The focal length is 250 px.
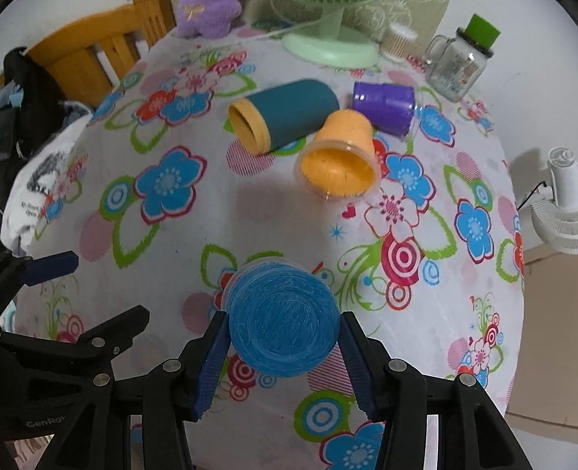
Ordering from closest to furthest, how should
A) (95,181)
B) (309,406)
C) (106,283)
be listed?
(309,406) → (106,283) → (95,181)

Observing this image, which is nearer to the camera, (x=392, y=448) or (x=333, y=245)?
(x=392, y=448)

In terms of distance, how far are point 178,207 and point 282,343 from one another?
0.186 metres

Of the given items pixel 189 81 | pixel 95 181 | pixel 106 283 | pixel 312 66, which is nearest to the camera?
pixel 106 283

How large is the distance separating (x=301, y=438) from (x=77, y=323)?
26.4 cm

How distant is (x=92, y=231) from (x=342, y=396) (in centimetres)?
31.7

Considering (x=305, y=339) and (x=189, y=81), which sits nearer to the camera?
(x=305, y=339)

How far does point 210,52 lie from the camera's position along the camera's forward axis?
13.04 inches

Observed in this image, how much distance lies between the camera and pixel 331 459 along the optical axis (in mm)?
163

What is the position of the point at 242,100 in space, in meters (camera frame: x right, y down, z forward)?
(-0.045, -0.133, 0.215)

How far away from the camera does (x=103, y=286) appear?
20.2cm

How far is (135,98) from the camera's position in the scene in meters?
0.289

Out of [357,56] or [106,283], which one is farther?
[357,56]

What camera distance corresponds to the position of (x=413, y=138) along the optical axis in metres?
0.288

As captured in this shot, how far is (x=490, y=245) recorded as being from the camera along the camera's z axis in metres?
0.247

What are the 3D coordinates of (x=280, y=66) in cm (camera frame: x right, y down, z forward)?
(-1.2, -26.1, 31.9)

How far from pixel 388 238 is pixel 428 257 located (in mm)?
52

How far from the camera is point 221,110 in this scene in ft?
0.920

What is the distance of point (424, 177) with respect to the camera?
268 millimetres

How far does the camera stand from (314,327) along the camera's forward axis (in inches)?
4.28

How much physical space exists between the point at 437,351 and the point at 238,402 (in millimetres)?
204

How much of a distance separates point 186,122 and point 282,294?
0.874ft

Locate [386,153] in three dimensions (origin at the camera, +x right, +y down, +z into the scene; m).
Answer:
(0.118, -0.101, 0.274)
